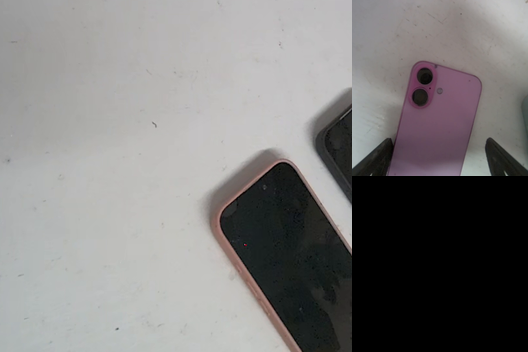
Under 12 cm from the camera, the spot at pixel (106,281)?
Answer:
No
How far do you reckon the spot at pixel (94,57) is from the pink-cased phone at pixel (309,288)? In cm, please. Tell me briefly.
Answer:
Roughly 19.6 cm.
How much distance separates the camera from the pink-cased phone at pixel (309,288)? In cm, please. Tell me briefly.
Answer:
Its depth is about 27.9 cm.
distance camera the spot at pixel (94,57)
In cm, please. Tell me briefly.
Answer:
It's roughly 28.6 cm from the lens.
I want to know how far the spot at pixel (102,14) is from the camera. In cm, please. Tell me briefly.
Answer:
Around 29.5 cm.
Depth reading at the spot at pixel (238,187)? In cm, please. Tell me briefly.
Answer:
Depth: 29.3 cm.
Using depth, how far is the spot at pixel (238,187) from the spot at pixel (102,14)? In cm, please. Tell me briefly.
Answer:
It comes to 13.9 cm.
